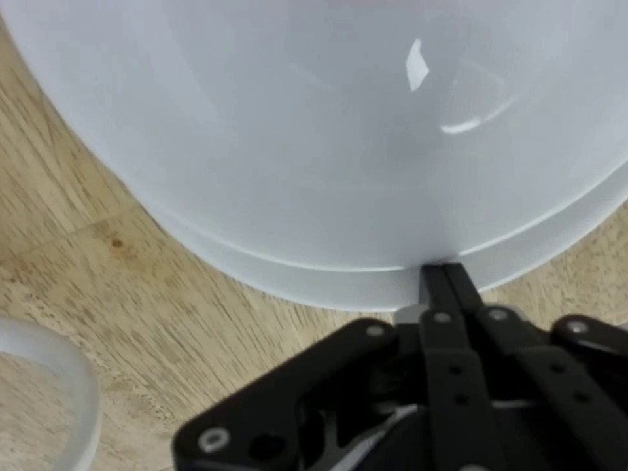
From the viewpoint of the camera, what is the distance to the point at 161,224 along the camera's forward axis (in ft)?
0.503

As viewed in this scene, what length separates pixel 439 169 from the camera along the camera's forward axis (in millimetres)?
149

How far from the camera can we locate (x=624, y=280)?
0.636ft

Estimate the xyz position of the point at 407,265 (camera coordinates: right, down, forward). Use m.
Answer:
(0.032, 0.010, 0.161)

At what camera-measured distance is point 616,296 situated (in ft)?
0.655

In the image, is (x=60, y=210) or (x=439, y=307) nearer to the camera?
(x=439, y=307)

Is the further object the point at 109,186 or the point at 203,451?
the point at 109,186

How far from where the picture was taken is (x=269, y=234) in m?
0.155

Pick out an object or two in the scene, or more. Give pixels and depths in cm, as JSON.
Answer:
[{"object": "handle", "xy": [31, 340], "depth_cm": 15.5}]

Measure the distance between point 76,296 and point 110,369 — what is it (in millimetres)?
41

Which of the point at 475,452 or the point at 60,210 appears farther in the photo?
the point at 60,210

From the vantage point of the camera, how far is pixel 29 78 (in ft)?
0.440

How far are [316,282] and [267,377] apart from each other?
0.214ft

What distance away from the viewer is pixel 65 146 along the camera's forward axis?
146 mm

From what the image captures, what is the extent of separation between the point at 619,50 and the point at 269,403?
0.420 ft

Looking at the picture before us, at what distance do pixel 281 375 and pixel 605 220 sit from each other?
14.2 cm

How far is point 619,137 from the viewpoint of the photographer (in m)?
0.139

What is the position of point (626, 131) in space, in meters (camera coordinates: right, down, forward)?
(0.094, -0.031, 0.138)
